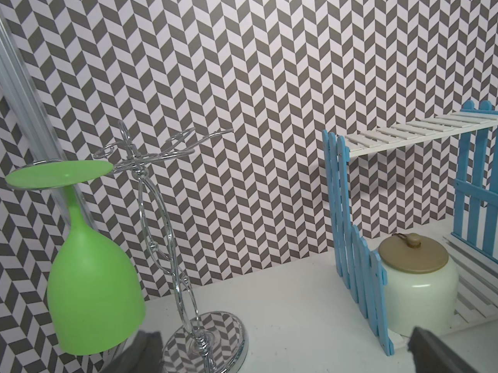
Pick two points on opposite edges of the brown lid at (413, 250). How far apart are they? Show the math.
True size ~ 5.9 cm
Edge pixels: (408, 272), (418, 234)
Size in the image = sqrt((418 - 408)**2 + (272 - 234)**2) = 39 px
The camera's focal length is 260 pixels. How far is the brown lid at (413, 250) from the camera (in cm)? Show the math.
Depth = focal length * true size / size in the image = 260 * 5.9 / 39 = 39.3 cm
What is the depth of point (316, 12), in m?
0.504
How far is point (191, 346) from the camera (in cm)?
43.4
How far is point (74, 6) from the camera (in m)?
0.439
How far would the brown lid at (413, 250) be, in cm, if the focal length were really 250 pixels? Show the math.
Depth = focal length * true size / size in the image = 250 * 5.9 / 39 = 37.8 cm
